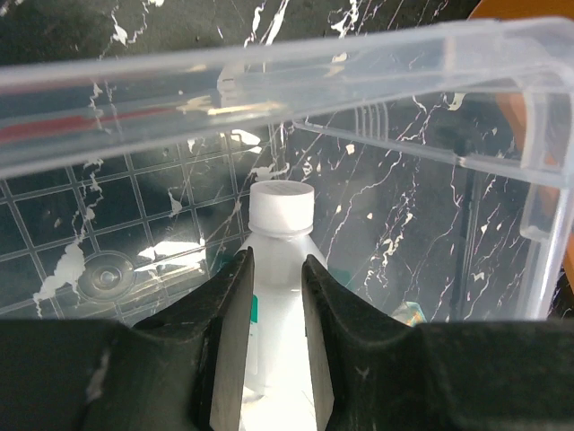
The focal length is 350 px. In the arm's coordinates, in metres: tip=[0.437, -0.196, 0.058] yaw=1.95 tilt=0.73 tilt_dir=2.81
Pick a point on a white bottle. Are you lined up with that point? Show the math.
White bottle: at (281, 202)
Where the gripper would land, going straight down: (275, 261)
Gap right in the image ≈ 0.004 m
Gap up in the image ≈ 0.025 m
Image right, in the arm's axes = (cos(yaw), sin(yaw)) = (cos(1.95), sin(1.95)) = (-0.370, 0.929)
Image up, in the arm's axes = (-sin(yaw), cos(yaw)) = (-0.929, -0.370)
Move = gap right × image right + gap up × image up = 0.004 × (-0.370, 0.929) + 0.025 × (-0.929, -0.370) = (-0.025, -0.006) m
Target = tip + move = (0.437, -0.196) + (-0.025, -0.006) = (0.412, -0.202) m
Distance to move = √((-0.025)² + (-0.006)²) = 0.026 m
Lined up (within 0.02 m)? 0.026 ≥ 0.02, so no
